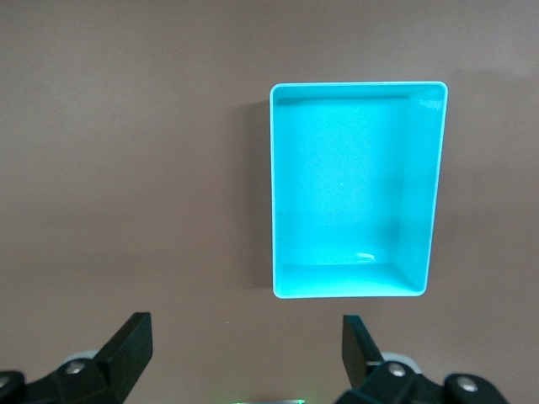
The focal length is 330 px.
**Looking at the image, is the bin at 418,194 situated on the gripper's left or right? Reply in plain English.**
Right, as far as I can tell.

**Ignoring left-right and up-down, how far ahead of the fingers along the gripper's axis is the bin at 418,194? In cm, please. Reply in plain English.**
I'd say 34.0 cm.

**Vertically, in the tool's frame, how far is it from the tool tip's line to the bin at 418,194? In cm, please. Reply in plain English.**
About 3.5 cm up.

